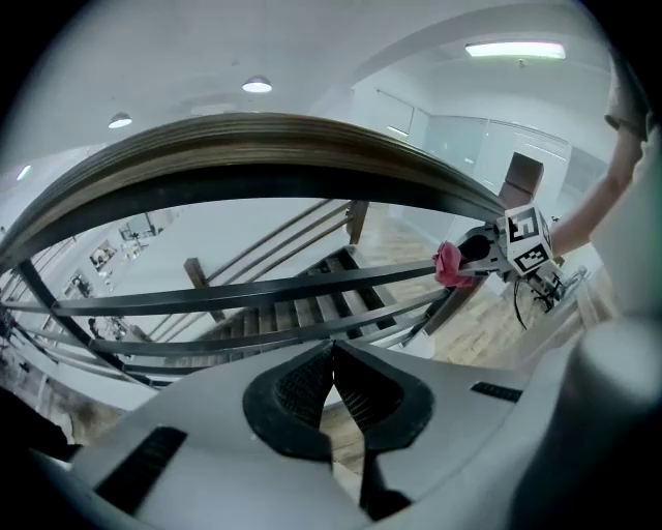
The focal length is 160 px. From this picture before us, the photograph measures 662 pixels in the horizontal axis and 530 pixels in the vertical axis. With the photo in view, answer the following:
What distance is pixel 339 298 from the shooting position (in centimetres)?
169.3

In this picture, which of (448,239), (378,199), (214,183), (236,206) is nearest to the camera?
(214,183)

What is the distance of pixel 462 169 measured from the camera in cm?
203.1

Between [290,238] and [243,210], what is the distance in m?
0.615

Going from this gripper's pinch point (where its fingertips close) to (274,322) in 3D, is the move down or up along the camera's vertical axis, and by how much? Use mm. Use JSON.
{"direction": "down", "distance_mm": 680}

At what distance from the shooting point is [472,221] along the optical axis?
2.100m

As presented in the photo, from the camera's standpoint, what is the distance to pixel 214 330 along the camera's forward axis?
2.104 meters

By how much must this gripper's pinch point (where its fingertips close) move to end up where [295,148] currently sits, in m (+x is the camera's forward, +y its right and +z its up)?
(0.015, -0.044, 0.162)

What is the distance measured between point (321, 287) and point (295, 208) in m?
1.570

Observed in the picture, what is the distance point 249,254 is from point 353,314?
54.95 inches

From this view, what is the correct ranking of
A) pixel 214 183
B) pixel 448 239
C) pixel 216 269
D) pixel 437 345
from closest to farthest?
pixel 214 183 < pixel 437 345 < pixel 216 269 < pixel 448 239

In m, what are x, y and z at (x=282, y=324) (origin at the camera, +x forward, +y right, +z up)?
(1.717, -0.600, -0.696)

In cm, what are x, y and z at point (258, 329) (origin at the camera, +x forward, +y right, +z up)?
(188.2, -101.3, -86.2)

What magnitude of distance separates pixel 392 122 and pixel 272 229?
9.819 ft

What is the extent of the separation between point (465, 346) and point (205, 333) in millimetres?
3669

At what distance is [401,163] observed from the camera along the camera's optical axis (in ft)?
0.538

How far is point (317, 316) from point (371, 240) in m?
1.411

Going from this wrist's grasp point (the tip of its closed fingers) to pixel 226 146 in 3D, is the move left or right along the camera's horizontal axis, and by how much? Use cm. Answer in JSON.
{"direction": "left", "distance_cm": 10.2}

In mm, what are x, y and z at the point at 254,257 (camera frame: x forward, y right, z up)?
(1835, -990, 95)

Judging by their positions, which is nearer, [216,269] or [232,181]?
[232,181]

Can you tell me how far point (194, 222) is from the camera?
4.455 ft

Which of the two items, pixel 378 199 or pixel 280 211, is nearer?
pixel 378 199

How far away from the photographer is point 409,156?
161 mm

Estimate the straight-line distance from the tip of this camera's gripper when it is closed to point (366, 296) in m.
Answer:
1.576

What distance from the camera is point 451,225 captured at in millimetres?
2488

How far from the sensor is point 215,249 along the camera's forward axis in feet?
5.316

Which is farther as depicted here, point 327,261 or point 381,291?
point 327,261
